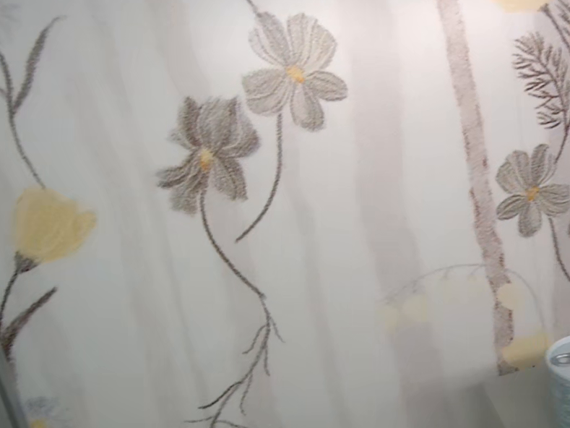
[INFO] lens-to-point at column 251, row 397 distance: 59.4 centimeters.
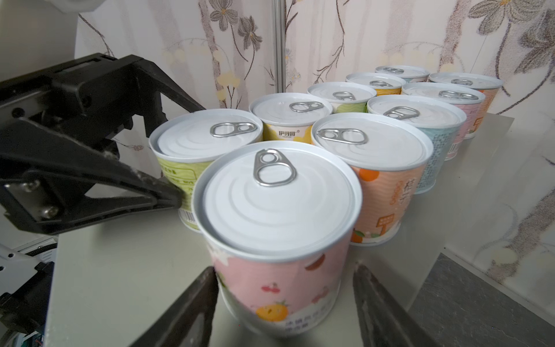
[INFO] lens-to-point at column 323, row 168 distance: 10.2 centimeters.
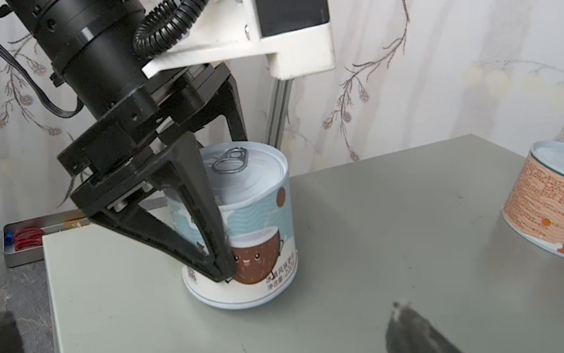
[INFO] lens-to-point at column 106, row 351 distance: 19.3 centimeters.
